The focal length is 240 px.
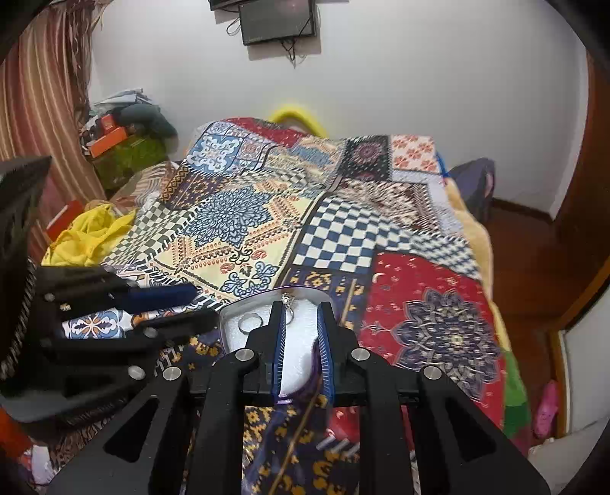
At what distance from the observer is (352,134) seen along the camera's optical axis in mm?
1210

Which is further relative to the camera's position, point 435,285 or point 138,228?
point 138,228

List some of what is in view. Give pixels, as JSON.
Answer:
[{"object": "dark screen", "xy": [280, 21]}]

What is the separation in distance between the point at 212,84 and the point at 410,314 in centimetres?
157.3

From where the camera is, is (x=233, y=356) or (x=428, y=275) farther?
(x=428, y=275)

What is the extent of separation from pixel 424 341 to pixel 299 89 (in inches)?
53.09

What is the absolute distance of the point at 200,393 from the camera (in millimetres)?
61

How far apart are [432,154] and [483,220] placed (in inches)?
33.25

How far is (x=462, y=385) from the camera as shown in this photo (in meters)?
0.133

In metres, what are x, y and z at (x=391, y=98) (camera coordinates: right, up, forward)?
(0.506, 0.825, 0.991)

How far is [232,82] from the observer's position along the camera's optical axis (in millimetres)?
1106

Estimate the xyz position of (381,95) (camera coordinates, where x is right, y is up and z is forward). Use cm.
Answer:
(44.8, 83.6, 100.0)

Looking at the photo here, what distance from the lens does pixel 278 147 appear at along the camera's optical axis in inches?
22.50

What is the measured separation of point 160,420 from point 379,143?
697 millimetres

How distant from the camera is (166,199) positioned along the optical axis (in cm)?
47.0

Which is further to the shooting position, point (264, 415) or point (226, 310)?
point (226, 310)

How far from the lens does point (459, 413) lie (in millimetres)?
44

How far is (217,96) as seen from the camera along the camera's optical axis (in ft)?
3.883
